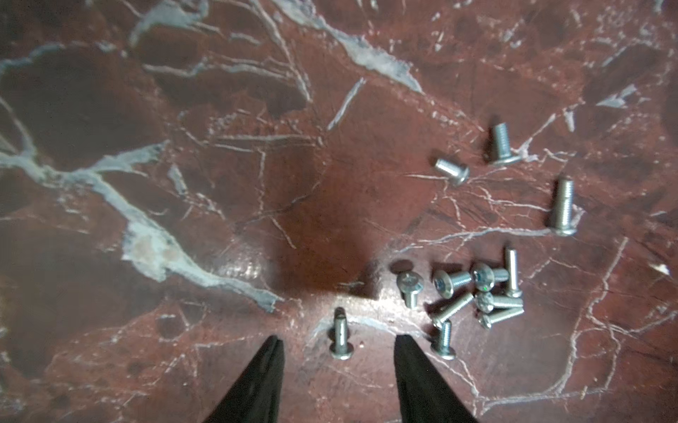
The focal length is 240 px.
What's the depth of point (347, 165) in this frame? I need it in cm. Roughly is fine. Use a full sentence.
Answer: Point (347, 165) appears at a camera distance of 10 cm.
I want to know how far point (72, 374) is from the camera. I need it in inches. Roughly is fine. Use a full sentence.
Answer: Relative to the camera, point (72, 374) sits at a depth of 4 in.
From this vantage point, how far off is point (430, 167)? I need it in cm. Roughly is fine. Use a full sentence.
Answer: Measured from the camera, point (430, 167) is 10 cm away.
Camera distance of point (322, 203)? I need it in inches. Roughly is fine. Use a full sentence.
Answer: Point (322, 203) is at a depth of 4 in.
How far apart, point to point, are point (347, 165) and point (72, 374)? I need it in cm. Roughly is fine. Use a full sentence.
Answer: A string stretched from point (347, 165) to point (72, 374) would measure 15 cm.
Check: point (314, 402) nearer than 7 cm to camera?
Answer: no
